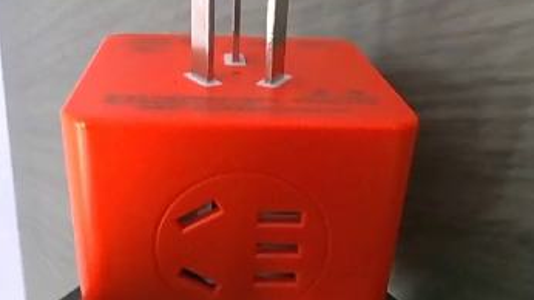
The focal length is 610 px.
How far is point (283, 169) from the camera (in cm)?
10.1
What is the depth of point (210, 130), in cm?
9.7
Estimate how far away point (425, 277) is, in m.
0.142
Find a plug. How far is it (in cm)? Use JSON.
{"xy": [238, 181], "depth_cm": 10.2}
